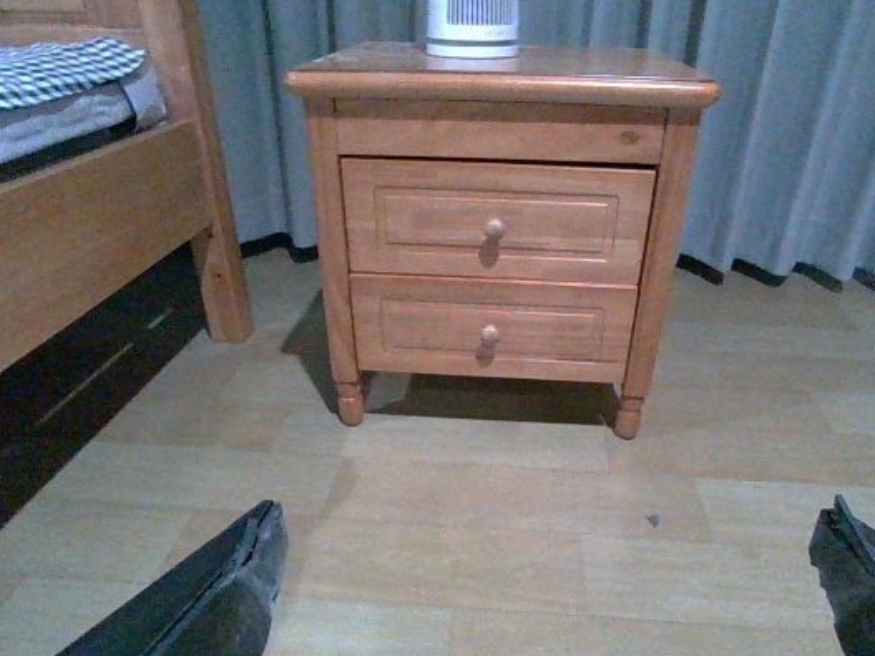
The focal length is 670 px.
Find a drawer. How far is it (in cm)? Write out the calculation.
Pixel: (419, 216)
Endpoints: (345, 214), (647, 227)
Span in pixels = √((647 − 345)² + (227 − 214)²) = 302 px
Real span ≈ 36.4 cm
Depth = focal length × real span ÷ span in pixels = 670 × 36.4 ÷ 302 = 80.8 cm
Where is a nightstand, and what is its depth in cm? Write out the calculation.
Pixel: (500, 198)
Endpoints: (318, 229), (677, 246)
Span in pixels = √((677 − 318)² + (246 − 229)²) = 359 px
Real span ≈ 43.5 cm
Depth = focal length × real span ÷ span in pixels = 670 × 43.5 ÷ 359 = 81.2 cm
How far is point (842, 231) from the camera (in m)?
1.340
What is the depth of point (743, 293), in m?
1.455
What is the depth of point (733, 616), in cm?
69.6
